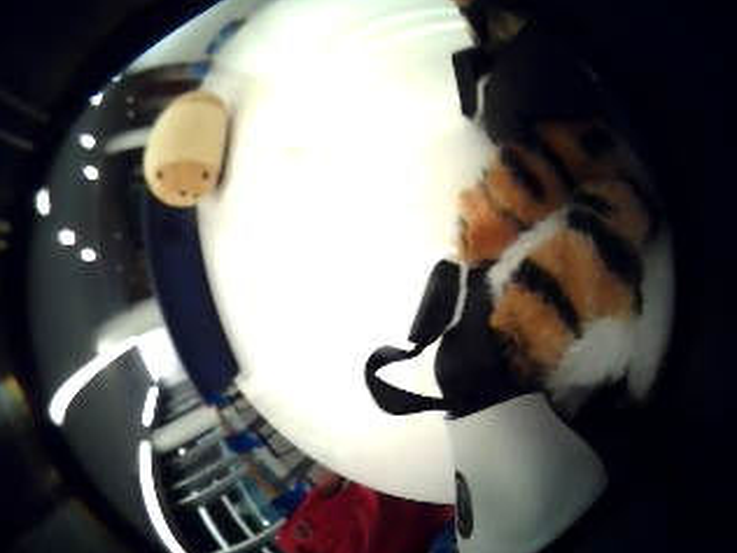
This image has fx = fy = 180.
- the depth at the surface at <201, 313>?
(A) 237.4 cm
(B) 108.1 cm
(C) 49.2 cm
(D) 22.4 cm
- D
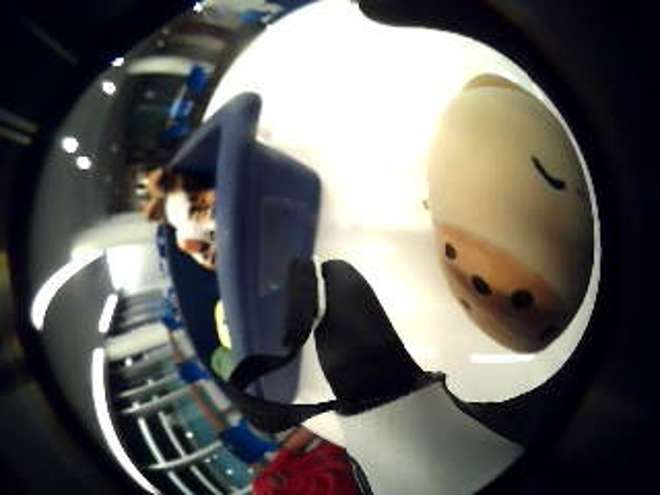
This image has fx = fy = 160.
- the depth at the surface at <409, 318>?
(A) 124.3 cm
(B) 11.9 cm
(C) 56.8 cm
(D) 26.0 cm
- B
